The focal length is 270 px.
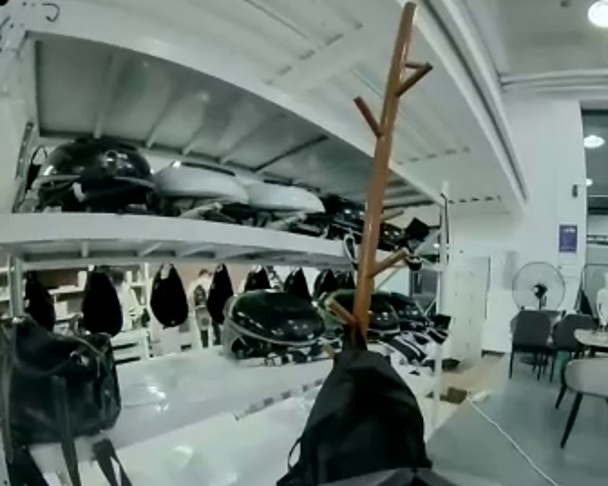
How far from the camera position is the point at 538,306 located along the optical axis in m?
2.827

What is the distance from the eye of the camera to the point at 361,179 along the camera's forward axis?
1.482 meters

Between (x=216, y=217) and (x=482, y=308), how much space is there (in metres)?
4.463

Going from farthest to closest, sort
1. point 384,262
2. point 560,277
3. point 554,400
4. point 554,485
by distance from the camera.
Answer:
point 560,277 → point 554,400 → point 554,485 → point 384,262

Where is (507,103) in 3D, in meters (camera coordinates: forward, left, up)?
(4.341, -3.534, 3.017)

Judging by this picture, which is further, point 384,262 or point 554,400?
point 554,400

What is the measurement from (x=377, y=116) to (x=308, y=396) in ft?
8.065

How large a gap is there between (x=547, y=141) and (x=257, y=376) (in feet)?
18.475

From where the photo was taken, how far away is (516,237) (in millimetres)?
3760

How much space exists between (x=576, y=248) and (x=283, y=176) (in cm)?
449.0

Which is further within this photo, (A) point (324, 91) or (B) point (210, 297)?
(A) point (324, 91)

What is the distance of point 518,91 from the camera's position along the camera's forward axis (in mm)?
4072

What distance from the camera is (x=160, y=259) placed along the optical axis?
1.150 metres

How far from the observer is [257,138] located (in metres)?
1.151

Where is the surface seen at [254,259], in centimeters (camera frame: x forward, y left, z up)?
(138.6, 23.7, -7.3)

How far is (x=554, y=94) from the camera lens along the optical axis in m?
3.654

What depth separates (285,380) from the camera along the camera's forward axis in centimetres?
77.8

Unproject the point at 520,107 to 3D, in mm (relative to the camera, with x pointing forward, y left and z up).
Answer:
(4142, -3686, 2919)

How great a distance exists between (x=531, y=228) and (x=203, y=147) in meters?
4.715

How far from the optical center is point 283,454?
0.936m

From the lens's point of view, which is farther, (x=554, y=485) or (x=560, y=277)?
(x=560, y=277)

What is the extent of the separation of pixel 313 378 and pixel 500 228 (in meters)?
4.675

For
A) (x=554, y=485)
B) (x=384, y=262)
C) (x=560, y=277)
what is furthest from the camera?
(x=560, y=277)
